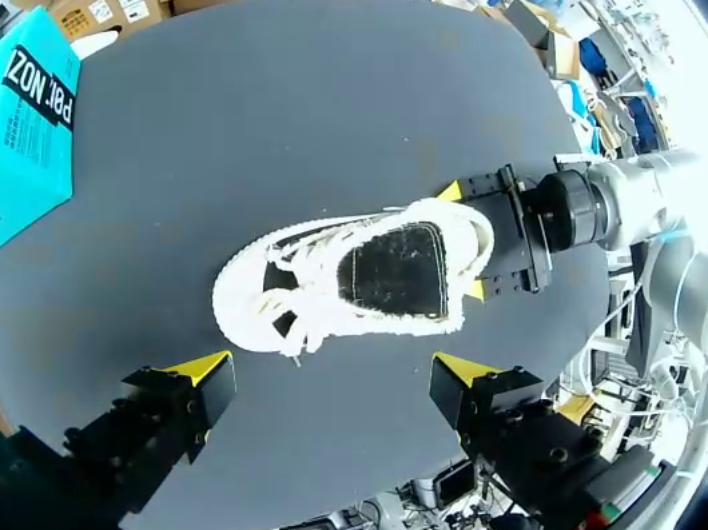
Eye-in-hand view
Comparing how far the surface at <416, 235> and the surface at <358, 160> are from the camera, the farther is the surface at <358, 160>.
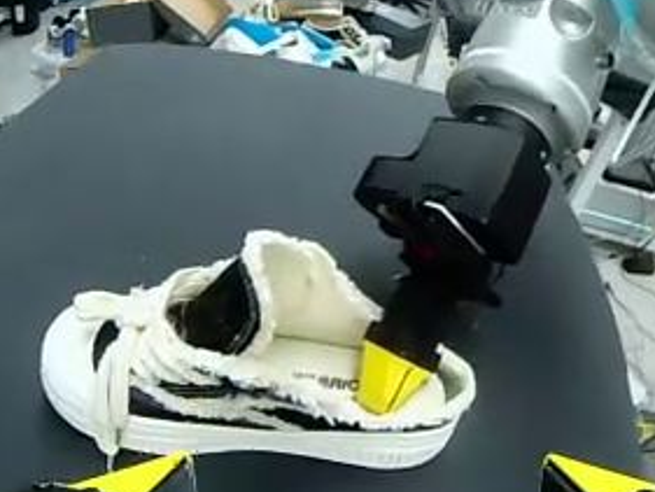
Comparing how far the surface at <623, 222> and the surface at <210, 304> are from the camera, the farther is the surface at <623, 222>.
